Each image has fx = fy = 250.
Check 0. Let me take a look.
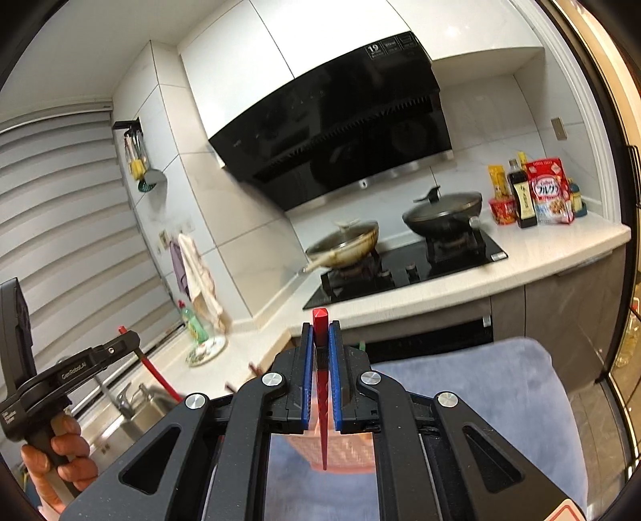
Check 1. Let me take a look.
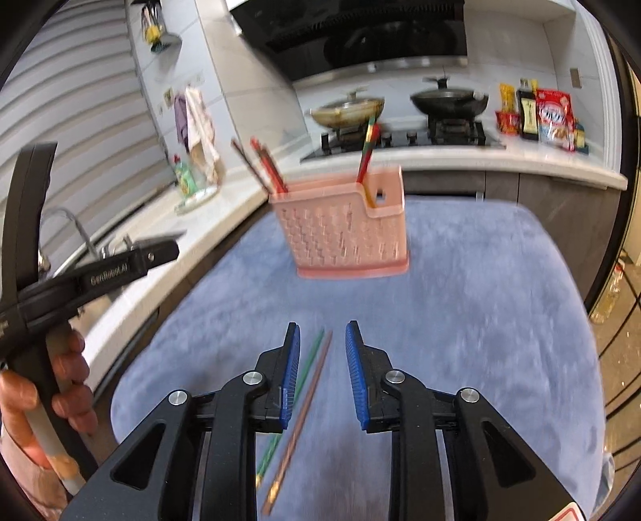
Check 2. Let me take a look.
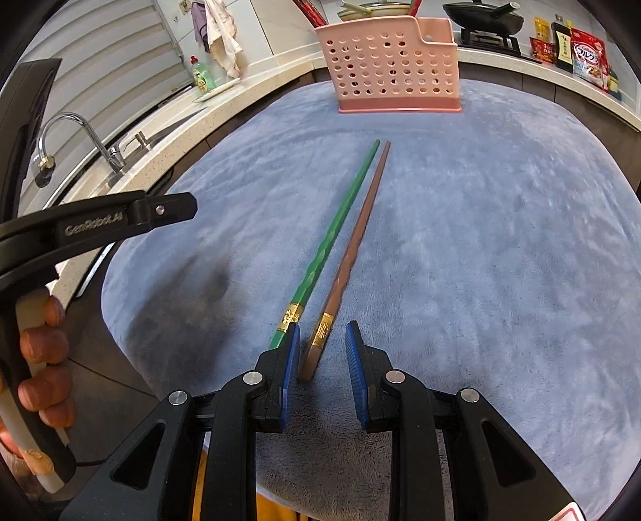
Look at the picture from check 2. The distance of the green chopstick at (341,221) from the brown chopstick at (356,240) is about 2.4 centimeters.
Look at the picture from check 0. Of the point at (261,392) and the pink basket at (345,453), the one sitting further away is the pink basket at (345,453).
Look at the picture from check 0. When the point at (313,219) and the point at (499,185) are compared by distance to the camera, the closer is the point at (499,185).
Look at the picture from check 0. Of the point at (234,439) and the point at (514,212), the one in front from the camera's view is the point at (234,439).
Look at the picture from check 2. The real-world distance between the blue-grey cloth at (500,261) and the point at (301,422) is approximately 15.1 centimeters.
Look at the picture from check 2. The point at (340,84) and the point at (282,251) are 27.4 centimeters apart.
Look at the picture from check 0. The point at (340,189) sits 111.9 centimeters from the camera.
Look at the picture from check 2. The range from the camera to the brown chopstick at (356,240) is 16.5 centimeters.
